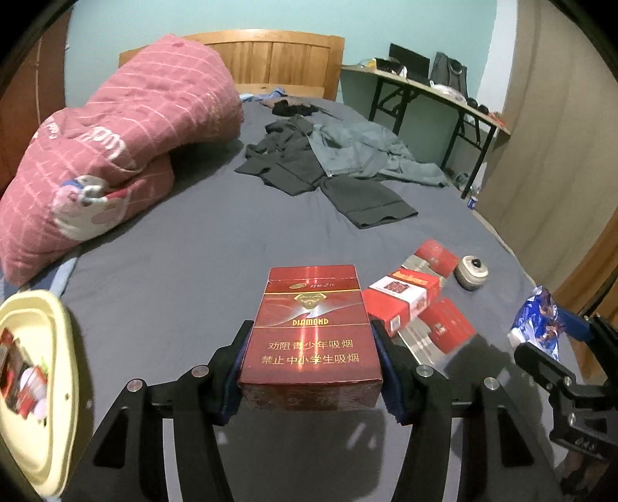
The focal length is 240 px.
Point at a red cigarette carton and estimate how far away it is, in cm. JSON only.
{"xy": [312, 356], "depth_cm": 9.0}
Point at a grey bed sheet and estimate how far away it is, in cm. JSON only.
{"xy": [164, 290], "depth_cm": 23.7}
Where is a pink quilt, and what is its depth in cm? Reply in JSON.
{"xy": [136, 109], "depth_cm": 23.5}
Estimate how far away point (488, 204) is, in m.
1.41
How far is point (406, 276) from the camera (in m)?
0.25
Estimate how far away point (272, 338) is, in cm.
10.0
